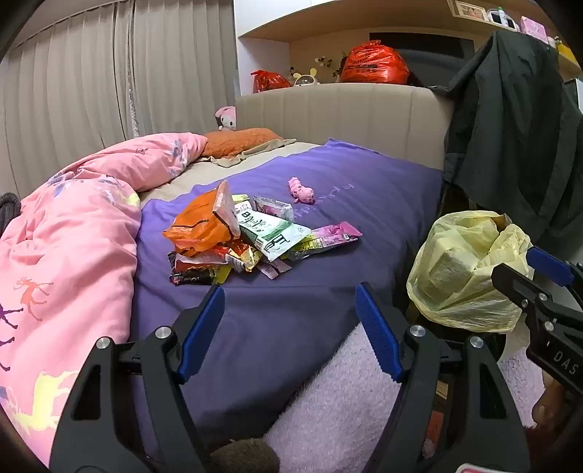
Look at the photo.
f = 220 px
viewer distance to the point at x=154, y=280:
12 inches
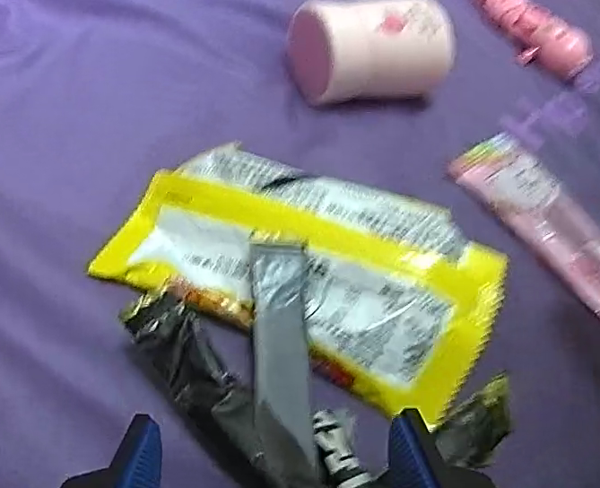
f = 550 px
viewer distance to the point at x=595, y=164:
11 inches
